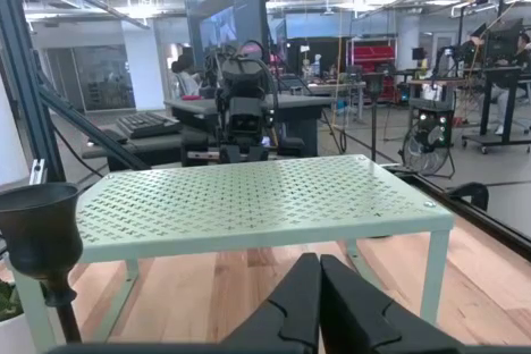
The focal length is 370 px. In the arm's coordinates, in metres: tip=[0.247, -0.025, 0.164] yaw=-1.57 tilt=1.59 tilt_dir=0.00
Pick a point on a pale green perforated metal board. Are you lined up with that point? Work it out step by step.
Pale green perforated metal board: pixel (153, 213)
Where the gripper would land if it went straight down: below the image
Offset right in the image: about -0.122 m
Offset up in the image: about 0.185 m
Image right, in the arm's axes = (cos(yaw), sin(yaw)) = (cos(-1.57), sin(-1.57)) = (0.001, -1.000)
Image up, in the arm's axes = (-sin(yaw), cos(yaw)) = (1.000, 0.001)
Move = offset right * image right + offset up * image up = -0.122 * (0.001, -1.000) + 0.185 * (1.000, 0.001) = (0.185, 0.122) m
Goal = tip + move = (0.247, -0.025) + (0.185, 0.122) = (0.432, 0.097) m
Distance to move = sqrt(0.185^2 + 0.122^2) = 0.222 m
Lined up (within 0.02 m)? 0.222 >= 0.02, so no
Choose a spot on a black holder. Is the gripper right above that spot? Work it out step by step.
Black holder: pixel (30, 210)
Where the gripper would land if it went straight down: below the image
Offset right in the image: about -0.099 m
Offset up in the image: about 0.022 m
Image right, in the arm's axes = (cos(yaw), sin(yaw)) = (cos(-1.57), sin(-1.57)) = (0.001, -1.000)
Image up, in the arm's axes = (-sin(yaw), cos(yaw)) = (1.000, 0.001)
Move = offset right * image right + offset up * image up = -0.099 * (0.001, -1.000) + 0.022 * (1.000, 0.001) = (0.022, 0.099) m
Goal = tip + move = (0.247, -0.025) + (0.022, 0.099) = (0.269, 0.074) m
Distance to move = sqrt(0.022^2 + 0.099^2) = 0.101 m
Lined up (within 0.02 m)? 0.101 >= 0.02, so no
